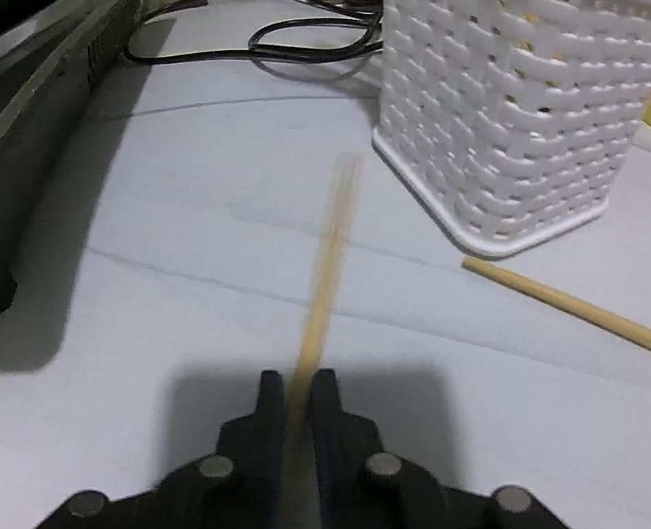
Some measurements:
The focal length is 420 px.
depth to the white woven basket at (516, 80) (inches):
4
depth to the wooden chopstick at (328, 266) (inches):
6
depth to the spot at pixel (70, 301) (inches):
6
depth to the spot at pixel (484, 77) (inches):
5
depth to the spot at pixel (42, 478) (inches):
4
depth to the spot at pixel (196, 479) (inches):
3
